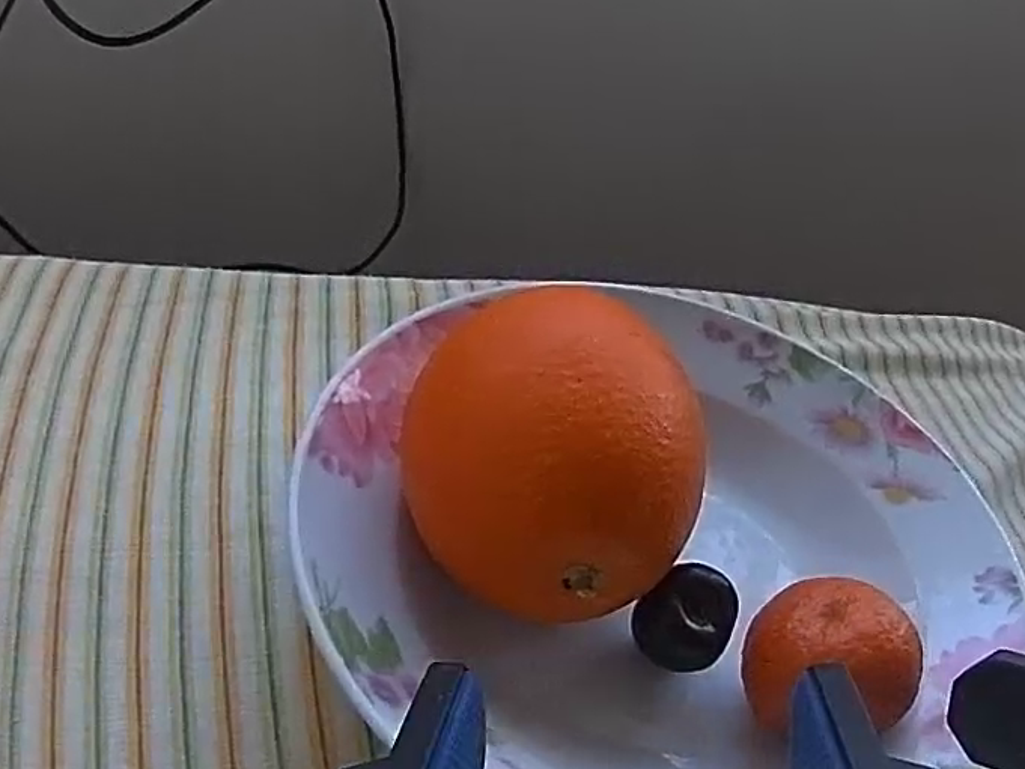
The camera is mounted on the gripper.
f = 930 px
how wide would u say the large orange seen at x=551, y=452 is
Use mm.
~61mm
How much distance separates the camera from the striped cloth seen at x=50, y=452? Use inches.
~8in
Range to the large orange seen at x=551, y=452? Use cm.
~17cm
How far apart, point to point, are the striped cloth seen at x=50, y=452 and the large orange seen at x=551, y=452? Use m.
~0.14m
